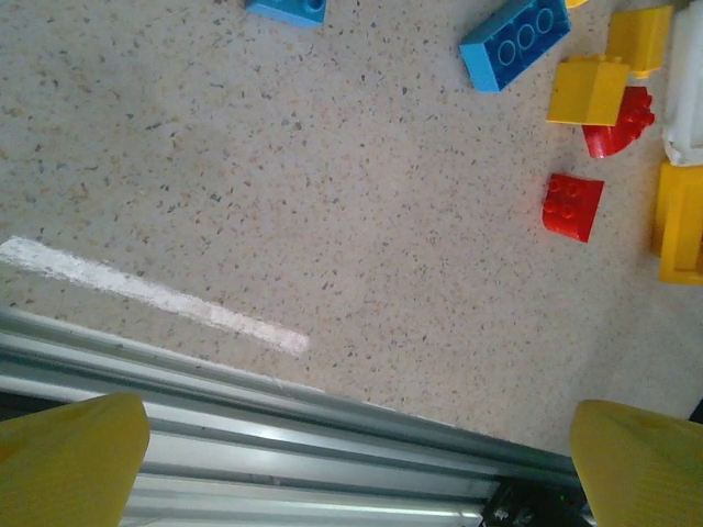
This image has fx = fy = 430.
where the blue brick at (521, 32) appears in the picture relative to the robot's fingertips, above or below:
above
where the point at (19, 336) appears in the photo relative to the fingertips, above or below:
above
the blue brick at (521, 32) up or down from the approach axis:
up
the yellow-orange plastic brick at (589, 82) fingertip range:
0.276 m
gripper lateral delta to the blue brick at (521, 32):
right 0.094 m
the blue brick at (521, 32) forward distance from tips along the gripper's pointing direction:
0.217 m
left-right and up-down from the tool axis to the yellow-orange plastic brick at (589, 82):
right 0.146 m, up 0.052 m
